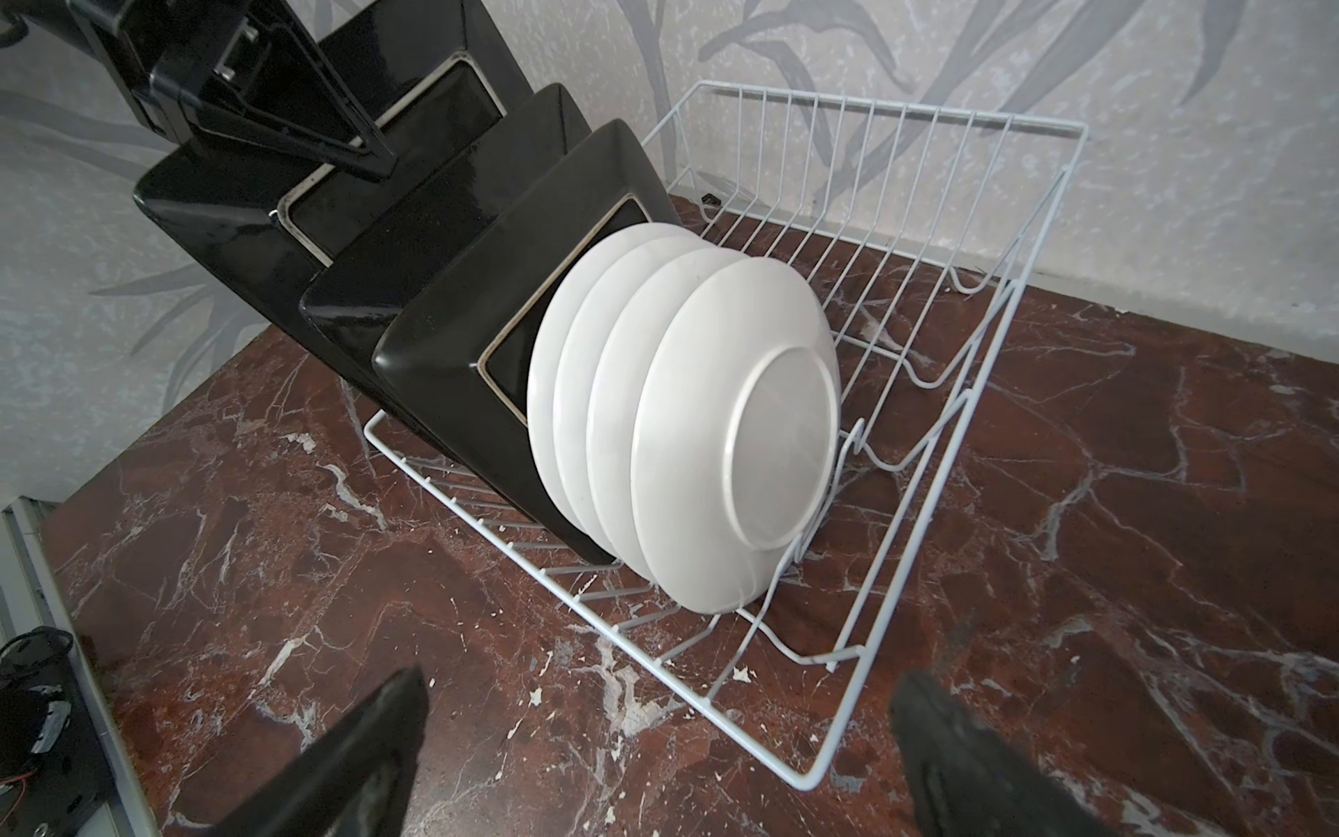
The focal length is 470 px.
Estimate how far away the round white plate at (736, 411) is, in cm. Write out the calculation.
Physical size ≈ 18.7 cm
Opposite edges: (715, 612), (755, 258)
Apparent size = sqrt((755 - 715)^2 + (612 - 258)^2) = 356 px
Distance from the camera = focal length * physical size / apparent size = 470 * 18.7 / 356 = 24.7 cm
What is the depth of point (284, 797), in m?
0.063
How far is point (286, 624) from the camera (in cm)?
39.7
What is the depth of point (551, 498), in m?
0.284
